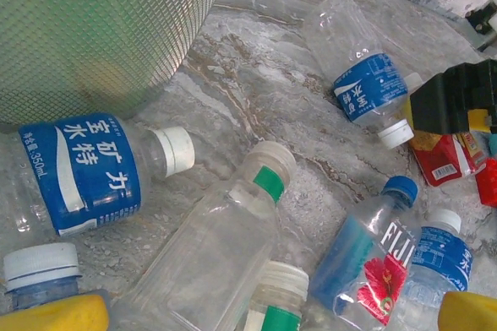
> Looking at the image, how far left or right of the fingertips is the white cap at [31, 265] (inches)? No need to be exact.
The TCP must translate sideways to align with the white cap at [31, 265], by 5 inches to the left.
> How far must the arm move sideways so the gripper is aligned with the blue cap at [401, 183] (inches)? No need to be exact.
I need to move sideways to line up with the blue cap at [401, 183], and the move is 5 inches to the right.
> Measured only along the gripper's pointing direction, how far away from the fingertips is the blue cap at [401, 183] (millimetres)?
Measured along the approach axis, the fingertips are short of the blue cap at [401, 183] by 217 millimetres.
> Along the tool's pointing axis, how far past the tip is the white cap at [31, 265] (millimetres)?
The remaining forward travel before the fingers are even with the white cap at [31, 265] is 56 millimetres.
